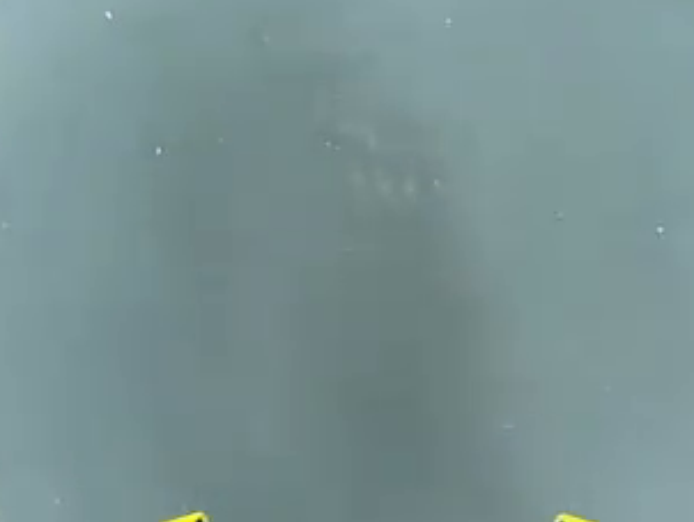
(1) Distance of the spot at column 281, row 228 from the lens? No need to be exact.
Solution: Roughly 24 cm from the viewpoint.
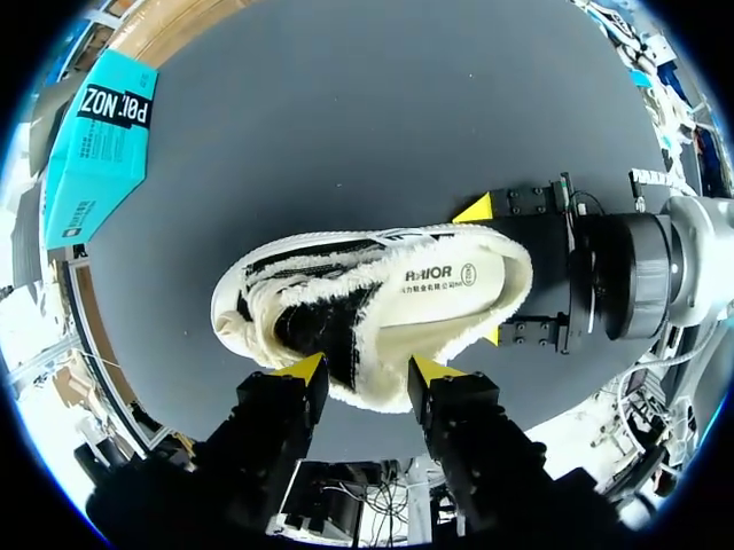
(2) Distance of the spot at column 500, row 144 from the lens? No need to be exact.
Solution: Roughly 18 cm from the viewpoint.
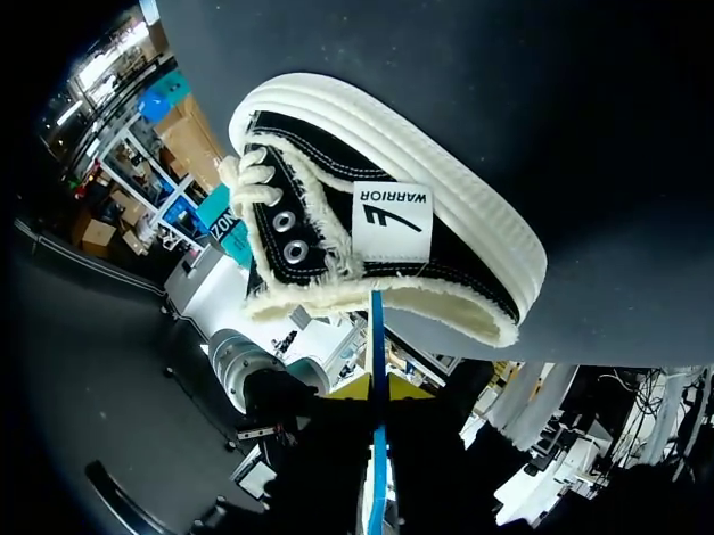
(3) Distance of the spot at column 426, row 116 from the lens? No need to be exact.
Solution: Roughly 10 cm from the viewpoint.
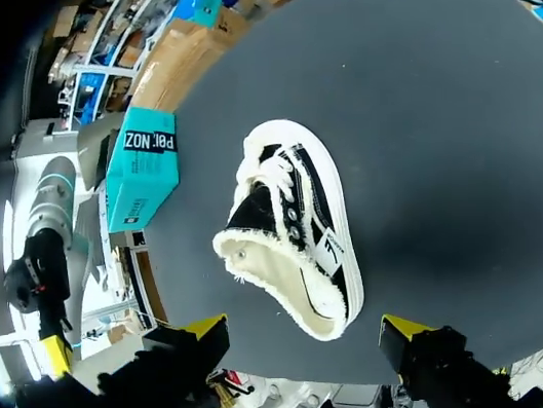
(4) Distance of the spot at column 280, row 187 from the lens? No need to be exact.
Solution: Roughly 19 cm from the viewpoint.
